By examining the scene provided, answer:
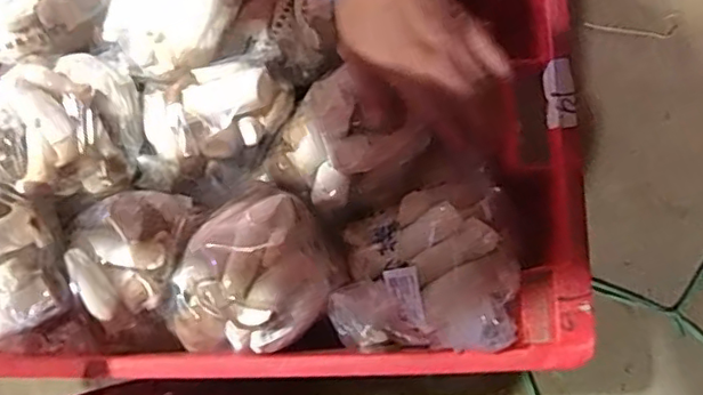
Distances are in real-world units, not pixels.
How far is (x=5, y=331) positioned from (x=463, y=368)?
0.365m

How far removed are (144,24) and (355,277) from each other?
30.0cm

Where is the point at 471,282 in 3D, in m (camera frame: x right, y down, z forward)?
(0.093, 0.066, 0.513)

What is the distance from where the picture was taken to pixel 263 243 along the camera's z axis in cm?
52.3

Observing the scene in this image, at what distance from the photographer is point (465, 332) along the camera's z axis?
20.00 inches

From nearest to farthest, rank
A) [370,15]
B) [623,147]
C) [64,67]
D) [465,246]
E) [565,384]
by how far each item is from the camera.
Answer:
[370,15]
[465,246]
[64,67]
[565,384]
[623,147]

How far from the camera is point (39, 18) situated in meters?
0.589

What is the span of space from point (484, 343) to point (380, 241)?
115 mm

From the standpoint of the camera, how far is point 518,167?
1.855 feet

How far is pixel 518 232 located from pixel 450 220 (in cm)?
7.2

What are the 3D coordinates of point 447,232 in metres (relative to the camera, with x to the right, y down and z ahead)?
(0.077, 0.028, 0.525)

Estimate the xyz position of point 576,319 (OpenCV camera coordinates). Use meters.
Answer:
(0.174, 0.094, 0.510)

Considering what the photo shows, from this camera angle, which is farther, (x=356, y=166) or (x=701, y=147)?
(x=701, y=147)

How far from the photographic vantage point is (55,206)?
581 mm

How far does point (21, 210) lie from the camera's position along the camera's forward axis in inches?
21.10

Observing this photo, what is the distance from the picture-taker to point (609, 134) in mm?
890

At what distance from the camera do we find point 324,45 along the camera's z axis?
1.920ft

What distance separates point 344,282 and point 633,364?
43.9cm

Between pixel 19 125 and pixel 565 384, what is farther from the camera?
pixel 565 384

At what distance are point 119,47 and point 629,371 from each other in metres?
0.670

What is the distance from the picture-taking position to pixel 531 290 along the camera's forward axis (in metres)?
0.528

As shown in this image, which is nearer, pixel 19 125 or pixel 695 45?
pixel 19 125

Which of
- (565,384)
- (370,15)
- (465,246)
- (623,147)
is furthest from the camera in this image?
(623,147)
